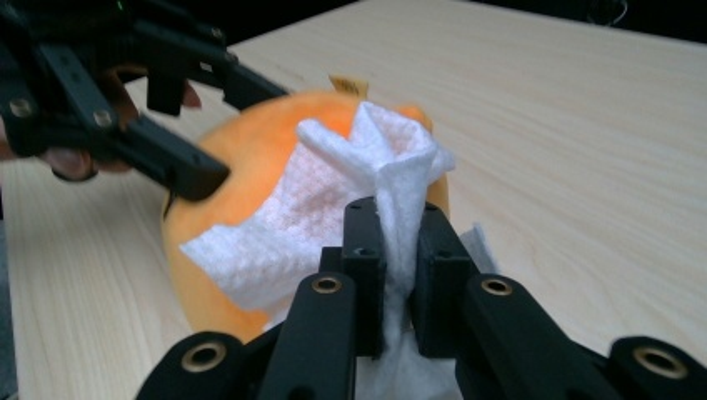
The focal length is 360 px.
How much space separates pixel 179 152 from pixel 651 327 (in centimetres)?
21.9

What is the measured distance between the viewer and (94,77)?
17.2cm

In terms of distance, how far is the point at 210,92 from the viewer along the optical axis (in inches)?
15.85

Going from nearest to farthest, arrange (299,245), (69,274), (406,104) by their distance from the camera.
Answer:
1. (299,245)
2. (69,274)
3. (406,104)

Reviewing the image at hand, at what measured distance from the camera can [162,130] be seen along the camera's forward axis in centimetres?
13.7

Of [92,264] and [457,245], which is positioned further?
[92,264]

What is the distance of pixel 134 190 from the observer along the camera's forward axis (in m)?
0.288

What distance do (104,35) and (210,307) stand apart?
142 millimetres

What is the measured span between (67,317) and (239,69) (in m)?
0.172

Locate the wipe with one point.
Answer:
(334, 217)

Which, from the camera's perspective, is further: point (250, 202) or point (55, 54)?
point (55, 54)

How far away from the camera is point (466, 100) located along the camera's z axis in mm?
334

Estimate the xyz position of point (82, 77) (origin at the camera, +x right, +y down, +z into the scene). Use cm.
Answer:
(-10.5, -4.8, 14.0)

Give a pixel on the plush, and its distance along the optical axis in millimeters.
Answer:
(250, 142), 142 millimeters

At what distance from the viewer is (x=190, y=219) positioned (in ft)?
0.433

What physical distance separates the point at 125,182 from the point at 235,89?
6.67 inches

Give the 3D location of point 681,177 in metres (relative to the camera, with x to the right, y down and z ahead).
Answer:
(0.214, -0.015, 0.235)

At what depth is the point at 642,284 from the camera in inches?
7.22

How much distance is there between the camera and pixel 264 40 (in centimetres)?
51.1
